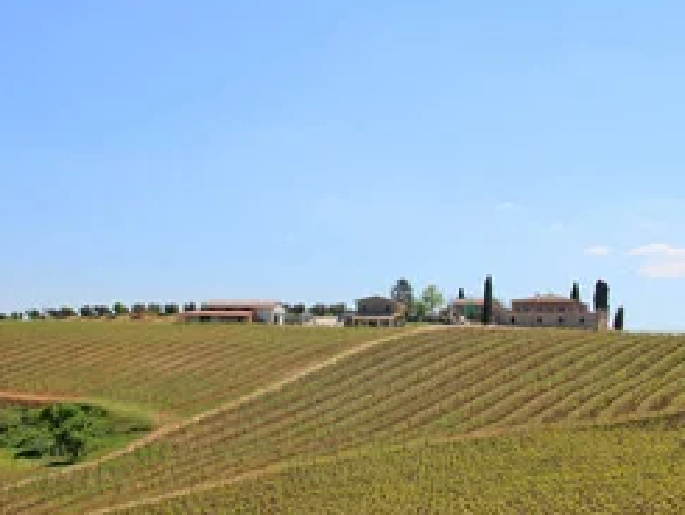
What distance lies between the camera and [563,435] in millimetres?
63775

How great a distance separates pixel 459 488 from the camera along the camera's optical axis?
169 ft

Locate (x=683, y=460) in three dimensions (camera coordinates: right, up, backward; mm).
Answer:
(16508, -9837, -53237)

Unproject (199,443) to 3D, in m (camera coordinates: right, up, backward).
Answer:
(-8.90, -11.64, -68.63)

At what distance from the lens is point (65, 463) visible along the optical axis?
66922 mm

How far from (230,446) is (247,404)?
11559mm

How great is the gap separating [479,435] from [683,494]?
23044 millimetres

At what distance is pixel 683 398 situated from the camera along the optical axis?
233 ft

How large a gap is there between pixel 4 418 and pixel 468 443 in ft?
114

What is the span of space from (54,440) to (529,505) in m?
37.3

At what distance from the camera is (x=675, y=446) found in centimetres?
5784

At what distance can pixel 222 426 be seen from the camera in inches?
2870

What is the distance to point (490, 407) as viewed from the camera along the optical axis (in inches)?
2917

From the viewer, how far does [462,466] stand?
5733 centimetres

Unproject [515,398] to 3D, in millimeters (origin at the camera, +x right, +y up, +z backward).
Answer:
(11900, -9735, -75695)

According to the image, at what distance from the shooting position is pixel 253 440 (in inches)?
2700
